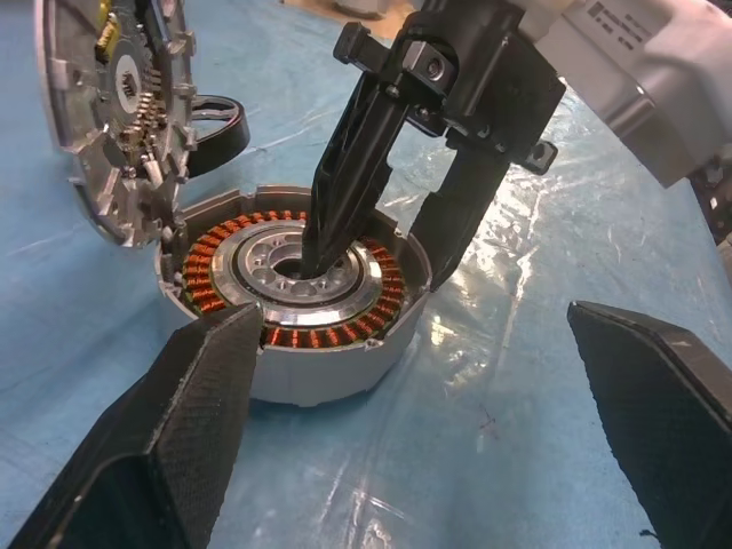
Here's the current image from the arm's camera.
Operator: What's the distance from my viewpoint to the spot at pixel (152, 405)? In millimetres, please.
Robot: 62
Operator: camera to the spot at pixel (116, 423) longer than camera to the spot at pixel (652, 74)? Reply YES or NO.
Robot: NO
Operator: Hey, which is nearer the camera, the spot at pixel (491, 512) or the spot at pixel (500, 419)?
Robot: spot at pixel (491, 512)
Operator: Who's closer to the camera, the spot at pixel (494, 55) or the spot at pixel (173, 195)?
Robot: spot at pixel (494, 55)
